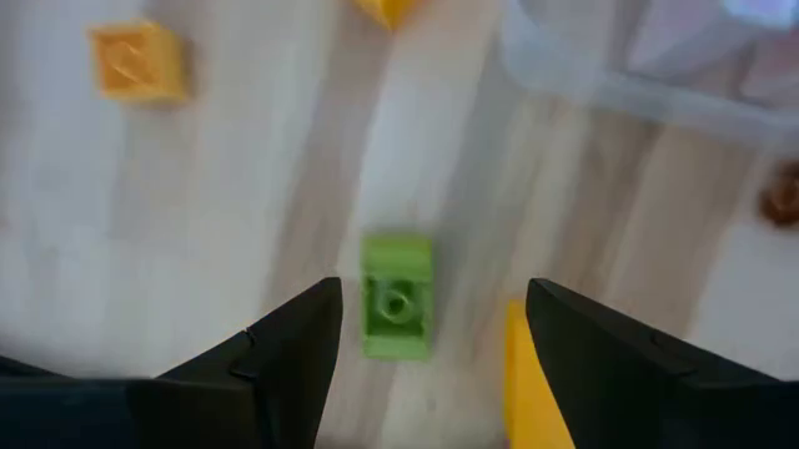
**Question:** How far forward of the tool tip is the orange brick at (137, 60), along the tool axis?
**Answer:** Approx. 104 mm

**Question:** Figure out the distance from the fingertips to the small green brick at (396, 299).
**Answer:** Approx. 84 mm

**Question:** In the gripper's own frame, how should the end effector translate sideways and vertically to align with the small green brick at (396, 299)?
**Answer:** 13 mm to the left and 42 mm down

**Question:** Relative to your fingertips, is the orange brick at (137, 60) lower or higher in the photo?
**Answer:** Higher

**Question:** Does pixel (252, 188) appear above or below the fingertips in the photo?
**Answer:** Above

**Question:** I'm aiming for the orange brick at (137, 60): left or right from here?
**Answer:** Left

